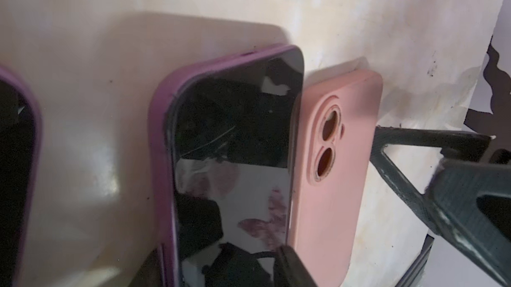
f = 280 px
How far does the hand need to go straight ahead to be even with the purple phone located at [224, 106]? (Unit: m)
The purple phone located at [224, 106] is 0.013 m ahead.
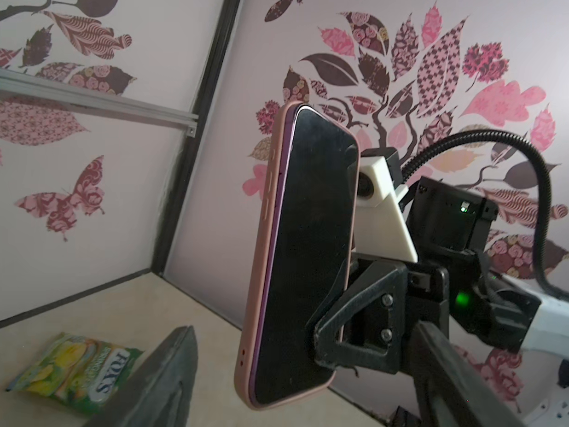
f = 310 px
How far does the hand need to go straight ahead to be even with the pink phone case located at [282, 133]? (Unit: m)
The pink phone case located at [282, 133] is 0.096 m ahead.
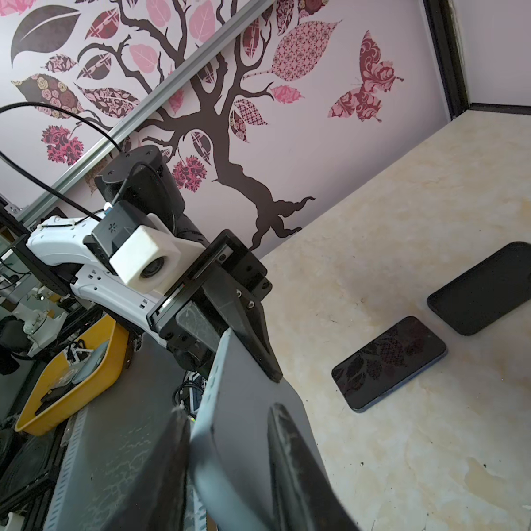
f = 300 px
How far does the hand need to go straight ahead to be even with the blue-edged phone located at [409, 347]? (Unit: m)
The blue-edged phone located at [409, 347] is 0.247 m ahead.
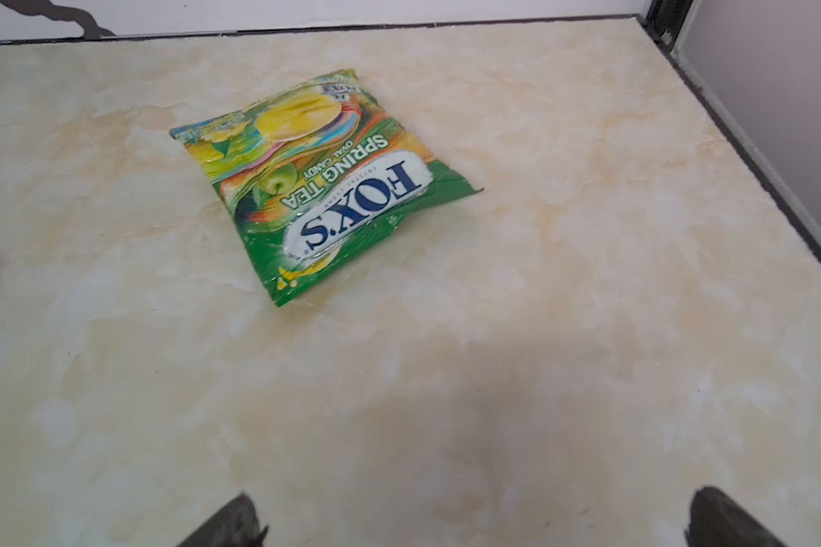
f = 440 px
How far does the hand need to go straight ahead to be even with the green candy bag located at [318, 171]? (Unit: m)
The green candy bag located at [318, 171] is 0.203 m ahead.
